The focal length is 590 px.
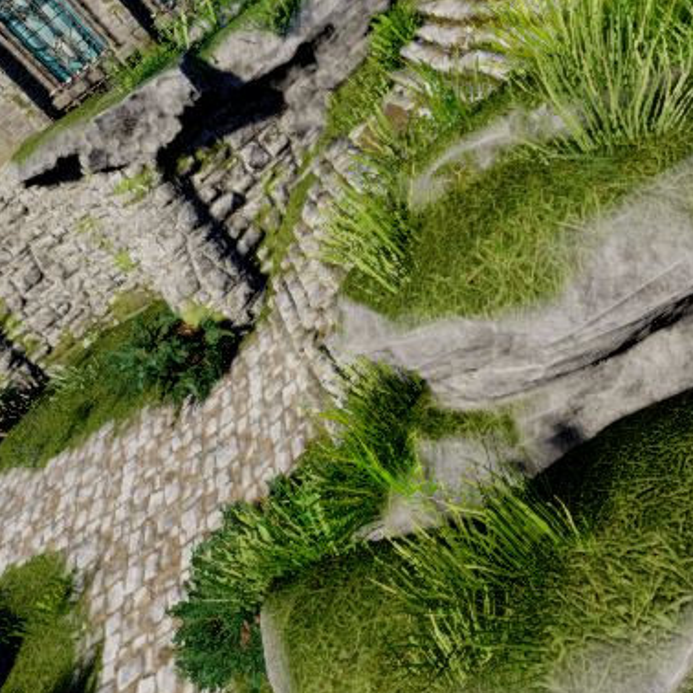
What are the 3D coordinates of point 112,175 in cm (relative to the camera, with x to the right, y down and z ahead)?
(-391, -298, 1021)

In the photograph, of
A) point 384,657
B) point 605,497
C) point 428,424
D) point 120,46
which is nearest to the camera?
point 605,497

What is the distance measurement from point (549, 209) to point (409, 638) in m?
2.46

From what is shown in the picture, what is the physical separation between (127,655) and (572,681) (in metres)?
6.89

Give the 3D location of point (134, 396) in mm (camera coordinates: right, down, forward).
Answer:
(-3697, 811, 11073)

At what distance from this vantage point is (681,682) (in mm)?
2829

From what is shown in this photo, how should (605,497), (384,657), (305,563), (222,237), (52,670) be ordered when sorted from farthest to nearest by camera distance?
(222,237) → (52,670) → (305,563) → (384,657) → (605,497)

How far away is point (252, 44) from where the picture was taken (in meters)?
9.78

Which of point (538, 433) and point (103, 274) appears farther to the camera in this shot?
point (103, 274)

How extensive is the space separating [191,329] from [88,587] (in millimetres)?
4367

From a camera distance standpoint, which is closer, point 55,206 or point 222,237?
point 222,237

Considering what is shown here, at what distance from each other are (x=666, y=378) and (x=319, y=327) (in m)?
5.70

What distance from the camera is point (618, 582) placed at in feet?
9.49

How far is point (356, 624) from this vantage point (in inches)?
155

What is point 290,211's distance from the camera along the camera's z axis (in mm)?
11055

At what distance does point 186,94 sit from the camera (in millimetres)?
9241

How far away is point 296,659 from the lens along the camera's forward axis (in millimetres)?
4056

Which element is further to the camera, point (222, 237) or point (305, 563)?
point (222, 237)

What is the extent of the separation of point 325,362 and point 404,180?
3962 millimetres

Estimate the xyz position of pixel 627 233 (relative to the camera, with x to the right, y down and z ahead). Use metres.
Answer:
(1.48, -0.60, 2.88)

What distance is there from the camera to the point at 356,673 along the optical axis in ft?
12.2

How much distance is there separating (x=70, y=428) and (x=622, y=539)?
12.4 m

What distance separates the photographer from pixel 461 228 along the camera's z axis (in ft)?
12.1
